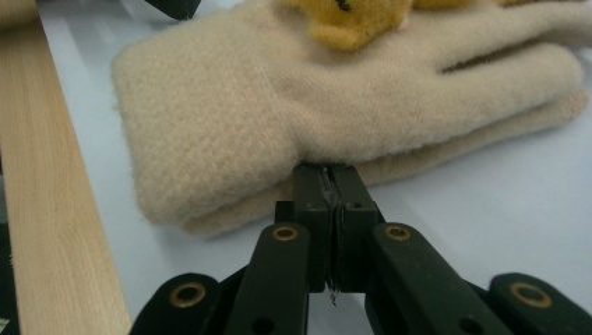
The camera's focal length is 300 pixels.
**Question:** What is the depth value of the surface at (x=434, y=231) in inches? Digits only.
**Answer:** 4.6

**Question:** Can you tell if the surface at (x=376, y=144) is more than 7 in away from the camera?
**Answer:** No

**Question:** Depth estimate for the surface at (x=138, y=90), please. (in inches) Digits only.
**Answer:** 4.4

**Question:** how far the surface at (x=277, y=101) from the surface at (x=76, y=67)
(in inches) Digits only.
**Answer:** 6.2

